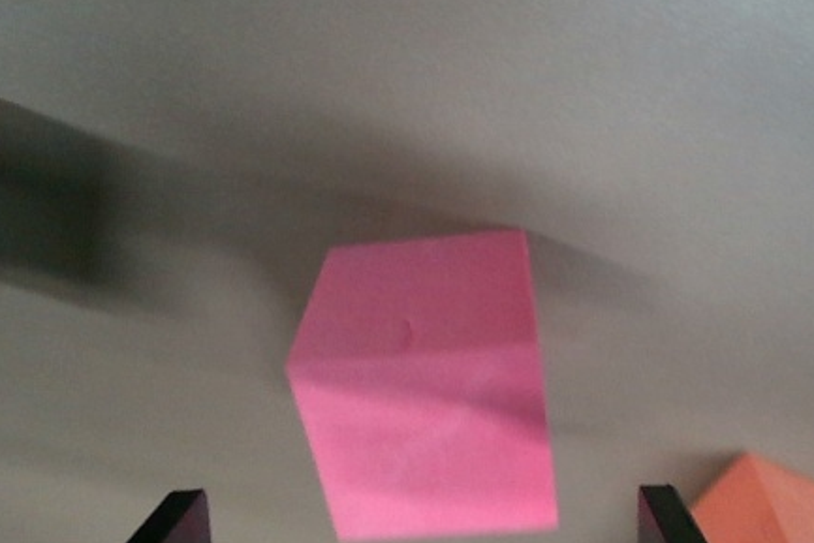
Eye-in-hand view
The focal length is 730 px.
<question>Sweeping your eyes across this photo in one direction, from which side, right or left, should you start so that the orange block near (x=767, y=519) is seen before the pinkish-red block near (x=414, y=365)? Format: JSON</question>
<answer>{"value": "right"}</answer>
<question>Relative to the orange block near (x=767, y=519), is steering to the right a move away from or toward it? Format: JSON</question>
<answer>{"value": "toward"}</answer>
